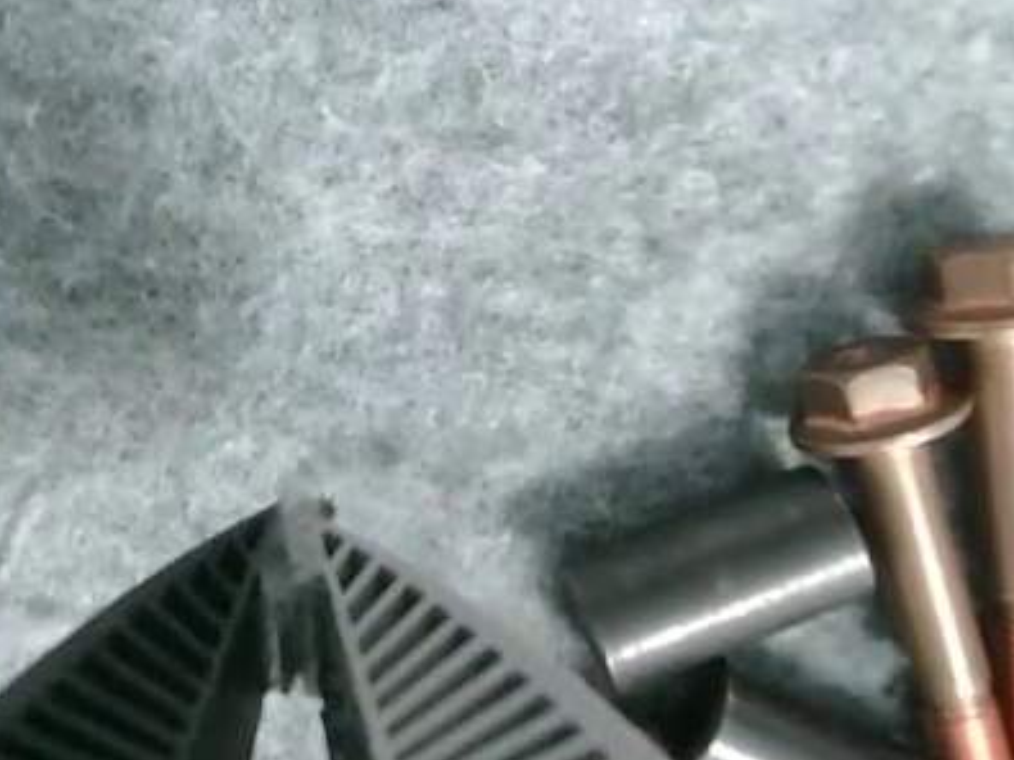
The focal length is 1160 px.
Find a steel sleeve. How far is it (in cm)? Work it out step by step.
Pixel: (722, 581)
Endpoints: (581, 629), (853, 521)
Size in the image = √((853 - 581)² + (629 - 521)²) = 293 px
Real size ≈ 3.5 cm
Distance = focal length × real size / size in the image = 1160 × 3.5 / 293 = 13.9 cm
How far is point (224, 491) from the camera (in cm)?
15.0
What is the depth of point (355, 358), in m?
0.149
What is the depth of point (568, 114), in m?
0.146
